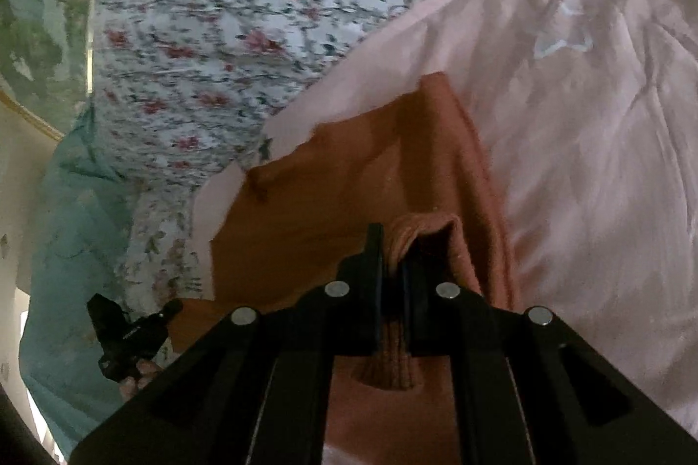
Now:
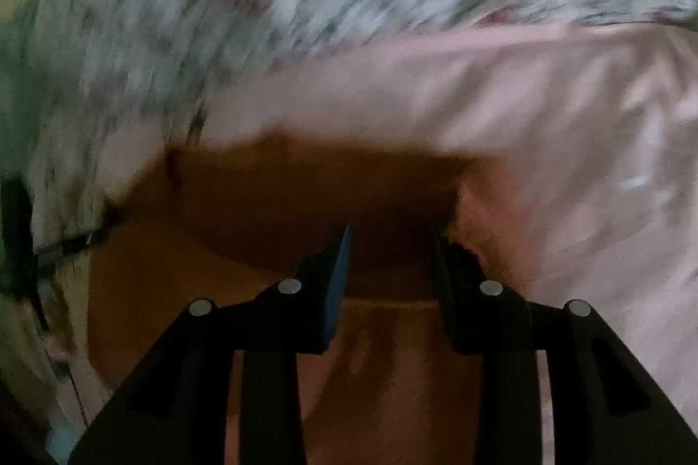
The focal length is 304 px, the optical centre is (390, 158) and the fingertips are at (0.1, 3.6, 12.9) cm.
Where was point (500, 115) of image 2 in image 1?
[455, 49]
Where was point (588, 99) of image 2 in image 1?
[515, 7]
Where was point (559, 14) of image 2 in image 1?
out of view
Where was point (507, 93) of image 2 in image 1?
[456, 33]
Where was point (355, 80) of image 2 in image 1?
[360, 69]
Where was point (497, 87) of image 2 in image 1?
[448, 32]
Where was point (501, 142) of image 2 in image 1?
[460, 67]
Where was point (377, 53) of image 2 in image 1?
[368, 45]
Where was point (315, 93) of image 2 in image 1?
[339, 89]
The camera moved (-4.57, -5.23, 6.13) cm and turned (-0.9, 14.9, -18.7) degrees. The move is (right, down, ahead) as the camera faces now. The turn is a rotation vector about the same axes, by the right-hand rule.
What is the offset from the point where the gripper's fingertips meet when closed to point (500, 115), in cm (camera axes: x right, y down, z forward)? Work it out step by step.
Match in image 1: (455, 49)
Lens distortion: small
Corrected for the turn = (455, 49) rotated by (0.9, -14.9, 18.7) degrees = (408, 61)
Disparity in x = 408 - 500 = -92 px
Pixels from centre = 408 - 390 = 18 px
Depth = (focal length × move right - pixels from centre × move ahead) / disparity = (304 × (-4.57) - 18 × 6.13) / (-92) = (-1389.28 - 110.34) / (-92) = -1499.62 / (-92) = 16.3 cm
Right of the camera ≈ 6.3 cm
Down from the camera ≈ -2.4 cm
Offset = (right, down, depth) - fingertips = (6.3, -2.4, 16.3) - (0.1, 3.6, 12.9) = (6.2, -6.0, 3.4) cm
If I closed now, would that point be between the fingertips? no
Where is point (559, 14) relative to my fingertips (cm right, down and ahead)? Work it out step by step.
Match in image 1: out of view, so can't triangulate
Estimated depth ≈ 17.1 cm
Right of the camera ≈ 11.9 cm
Down from the camera ≈ -10.1 cm
Offset = (right, down, depth) - fingertips = (11.9, -10.1, 17.1) - (0.1, 3.6, 12.9) = (11.8, -13.7, 4.2) cm
If I closed now, would that point be between the fingertips? no
